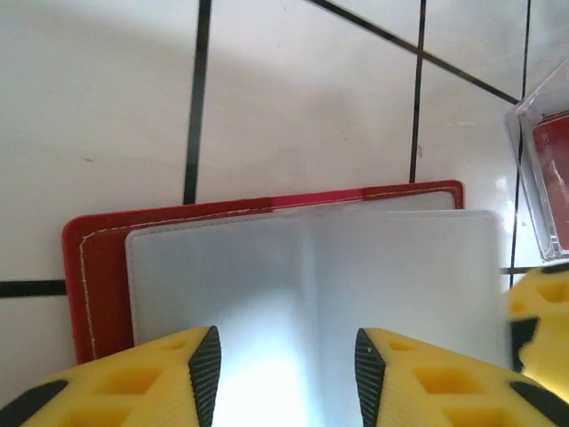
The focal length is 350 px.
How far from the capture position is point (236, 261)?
0.107m

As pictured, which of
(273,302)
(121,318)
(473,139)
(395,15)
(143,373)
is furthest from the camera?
(473,139)

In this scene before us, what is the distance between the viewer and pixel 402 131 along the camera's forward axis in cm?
15.2

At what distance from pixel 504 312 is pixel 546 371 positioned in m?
0.019

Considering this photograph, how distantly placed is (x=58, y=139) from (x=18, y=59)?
1.9 cm

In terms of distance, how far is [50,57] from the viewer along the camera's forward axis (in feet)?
0.272

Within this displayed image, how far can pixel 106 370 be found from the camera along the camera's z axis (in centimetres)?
6.9

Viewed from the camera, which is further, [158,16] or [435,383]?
[158,16]

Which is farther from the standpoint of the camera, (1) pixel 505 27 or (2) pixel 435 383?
(1) pixel 505 27

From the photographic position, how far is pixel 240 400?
0.370 ft

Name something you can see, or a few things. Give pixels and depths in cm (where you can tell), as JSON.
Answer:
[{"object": "clear plastic box", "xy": [533, 133]}, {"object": "red credit card", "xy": [556, 164], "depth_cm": 20.3}]

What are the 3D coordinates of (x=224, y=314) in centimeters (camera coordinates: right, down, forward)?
(-1.8, 3.0, 10.6)

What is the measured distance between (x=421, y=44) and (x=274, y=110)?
88 mm

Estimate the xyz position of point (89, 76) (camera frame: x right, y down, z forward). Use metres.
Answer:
(-0.049, -0.035, 0.087)

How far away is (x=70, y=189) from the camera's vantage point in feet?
0.282

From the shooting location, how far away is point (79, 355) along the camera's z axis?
0.283 feet

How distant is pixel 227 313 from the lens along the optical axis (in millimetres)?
106

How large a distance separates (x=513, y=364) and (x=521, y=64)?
7.39 inches
